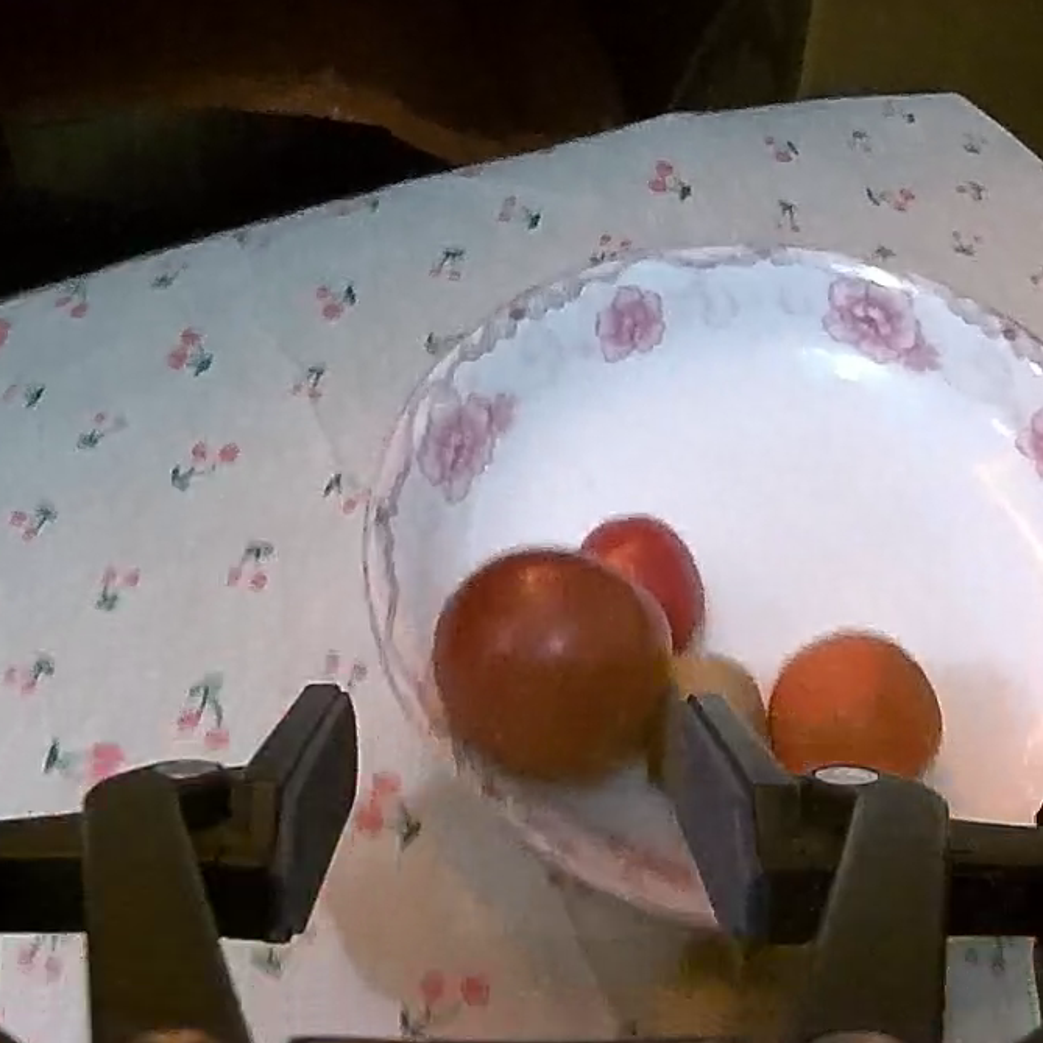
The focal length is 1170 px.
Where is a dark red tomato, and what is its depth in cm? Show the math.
Position in the image: (551, 655)
Edge pixels: (434, 643), (666, 685)
Apparent size = sqrt((666 - 434)^2 + (685 - 643)^2) = 236 px
Actual size ≈ 4.3 cm
Depth = focal length * actual size / apparent size = 1170 * 4.3 / 236 = 21.3 cm
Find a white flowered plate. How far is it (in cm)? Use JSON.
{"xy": [862, 451], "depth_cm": 28.8}
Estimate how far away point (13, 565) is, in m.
0.273
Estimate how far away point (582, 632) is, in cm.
19.9
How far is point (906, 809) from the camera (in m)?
0.100
